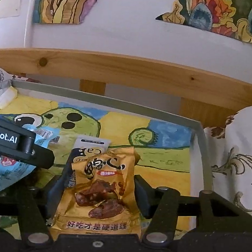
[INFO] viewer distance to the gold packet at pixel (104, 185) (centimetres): 13
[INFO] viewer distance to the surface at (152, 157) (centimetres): 25
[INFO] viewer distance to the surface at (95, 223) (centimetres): 12
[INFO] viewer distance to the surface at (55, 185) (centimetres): 10
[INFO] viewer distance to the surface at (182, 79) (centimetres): 33
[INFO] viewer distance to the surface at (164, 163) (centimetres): 24
